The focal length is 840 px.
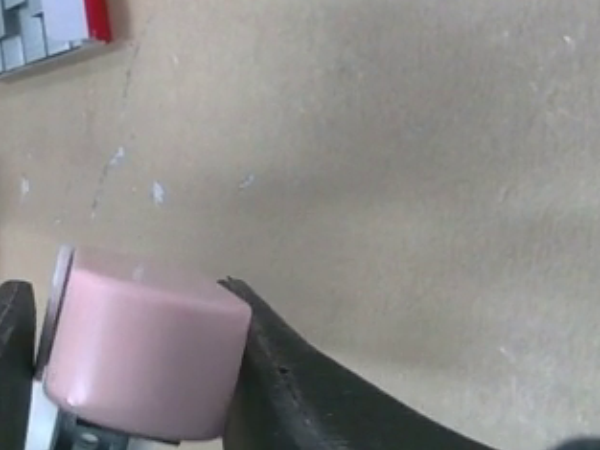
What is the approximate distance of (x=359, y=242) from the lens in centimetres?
23.2

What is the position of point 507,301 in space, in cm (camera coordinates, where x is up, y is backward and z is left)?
(-1.8, -21.2, -4.8)

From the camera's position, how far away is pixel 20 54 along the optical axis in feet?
0.95

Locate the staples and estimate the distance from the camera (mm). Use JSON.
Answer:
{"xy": [18, 25], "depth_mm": 288}

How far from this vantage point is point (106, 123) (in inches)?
11.01

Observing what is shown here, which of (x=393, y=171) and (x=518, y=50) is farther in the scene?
(x=393, y=171)

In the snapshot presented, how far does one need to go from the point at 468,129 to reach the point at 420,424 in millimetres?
133

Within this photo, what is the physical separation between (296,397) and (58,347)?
40 mm

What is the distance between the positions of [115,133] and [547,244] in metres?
0.14

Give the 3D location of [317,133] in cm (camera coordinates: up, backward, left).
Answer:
(2.5, -23.4, -0.4)

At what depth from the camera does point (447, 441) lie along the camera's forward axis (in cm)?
8.1

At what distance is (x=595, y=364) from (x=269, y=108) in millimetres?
106

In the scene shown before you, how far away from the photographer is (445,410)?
224 millimetres

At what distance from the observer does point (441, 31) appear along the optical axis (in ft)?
0.69

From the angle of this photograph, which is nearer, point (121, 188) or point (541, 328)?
point (541, 328)

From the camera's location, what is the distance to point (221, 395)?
11.5cm

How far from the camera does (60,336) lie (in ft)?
0.38

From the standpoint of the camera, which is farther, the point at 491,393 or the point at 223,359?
the point at 491,393
